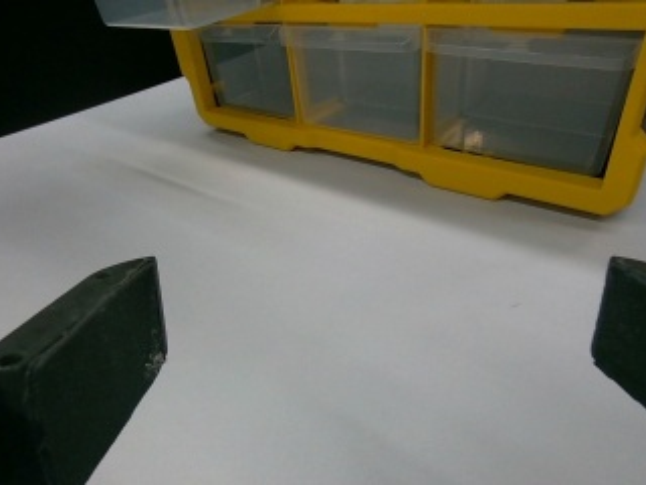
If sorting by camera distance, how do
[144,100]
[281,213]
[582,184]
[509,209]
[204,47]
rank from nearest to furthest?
[582,184] → [509,209] → [281,213] → [204,47] → [144,100]

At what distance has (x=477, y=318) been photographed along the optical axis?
0.684 ft

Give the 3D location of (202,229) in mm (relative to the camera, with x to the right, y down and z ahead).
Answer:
(-83, -9, 309)

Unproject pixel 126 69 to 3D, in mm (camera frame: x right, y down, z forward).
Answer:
(-542, -476, 1223)

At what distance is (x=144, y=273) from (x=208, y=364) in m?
0.14

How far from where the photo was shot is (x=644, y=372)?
77mm

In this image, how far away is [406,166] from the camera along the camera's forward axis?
1.074 feet

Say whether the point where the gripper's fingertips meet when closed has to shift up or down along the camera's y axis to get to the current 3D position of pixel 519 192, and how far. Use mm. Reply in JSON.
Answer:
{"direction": "up", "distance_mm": 38}

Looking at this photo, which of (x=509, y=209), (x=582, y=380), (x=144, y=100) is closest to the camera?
(x=582, y=380)

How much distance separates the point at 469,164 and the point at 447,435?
187 mm

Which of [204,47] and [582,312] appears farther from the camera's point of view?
[204,47]

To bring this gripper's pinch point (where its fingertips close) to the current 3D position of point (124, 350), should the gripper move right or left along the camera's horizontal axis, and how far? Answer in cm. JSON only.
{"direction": "left", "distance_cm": 4.7}

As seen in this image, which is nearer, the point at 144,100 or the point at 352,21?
the point at 352,21

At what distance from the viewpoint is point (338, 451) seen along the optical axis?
16.4 cm

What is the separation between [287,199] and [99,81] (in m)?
1.07

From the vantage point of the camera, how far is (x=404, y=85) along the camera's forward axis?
30.7 cm

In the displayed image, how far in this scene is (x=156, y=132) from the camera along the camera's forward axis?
1.612ft

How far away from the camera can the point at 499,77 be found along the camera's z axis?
0.871 feet

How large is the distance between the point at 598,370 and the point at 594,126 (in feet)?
0.48

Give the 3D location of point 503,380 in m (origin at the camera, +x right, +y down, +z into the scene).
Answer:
(0.075, 0.057, 0.178)

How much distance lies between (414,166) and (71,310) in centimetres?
28.2

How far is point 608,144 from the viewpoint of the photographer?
245 mm

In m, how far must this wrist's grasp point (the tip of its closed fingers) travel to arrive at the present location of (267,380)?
0.11

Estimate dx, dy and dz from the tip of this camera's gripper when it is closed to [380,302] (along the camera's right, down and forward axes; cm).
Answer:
(1.7, 2.4, 11.5)

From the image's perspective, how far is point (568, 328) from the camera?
19.6 cm

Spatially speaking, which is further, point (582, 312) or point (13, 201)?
point (13, 201)

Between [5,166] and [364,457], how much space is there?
48.0cm
